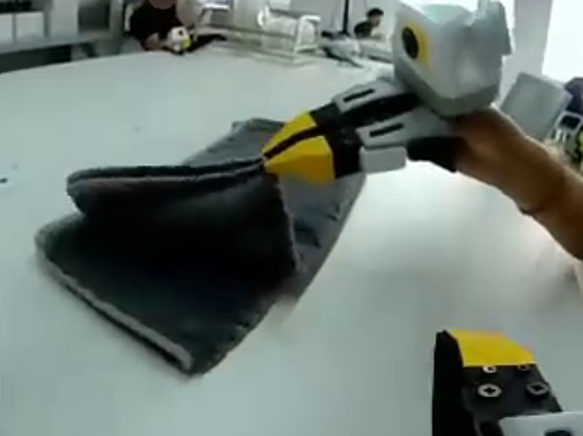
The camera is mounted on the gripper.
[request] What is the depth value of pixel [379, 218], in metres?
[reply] 0.409 m
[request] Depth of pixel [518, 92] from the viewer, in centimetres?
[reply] 121.0 cm
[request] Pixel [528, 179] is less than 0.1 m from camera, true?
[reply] no
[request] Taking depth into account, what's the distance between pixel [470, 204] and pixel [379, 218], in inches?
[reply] 6.4 in
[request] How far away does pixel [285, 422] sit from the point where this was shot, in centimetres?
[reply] 19.2 cm
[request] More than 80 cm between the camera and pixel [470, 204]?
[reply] no
